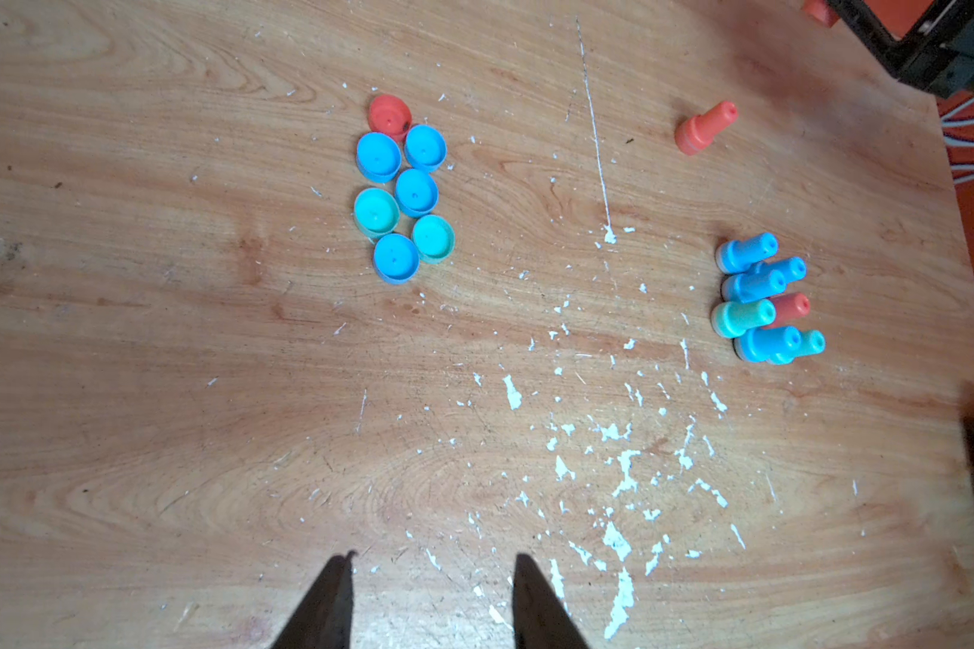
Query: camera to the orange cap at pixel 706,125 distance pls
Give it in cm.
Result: 31.9 cm
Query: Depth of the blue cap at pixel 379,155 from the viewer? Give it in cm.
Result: 24.3 cm
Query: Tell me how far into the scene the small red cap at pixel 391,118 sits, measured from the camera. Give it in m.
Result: 0.249 m
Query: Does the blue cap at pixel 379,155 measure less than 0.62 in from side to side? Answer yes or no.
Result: no
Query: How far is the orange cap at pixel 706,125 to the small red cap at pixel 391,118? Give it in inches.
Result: 10.0 in
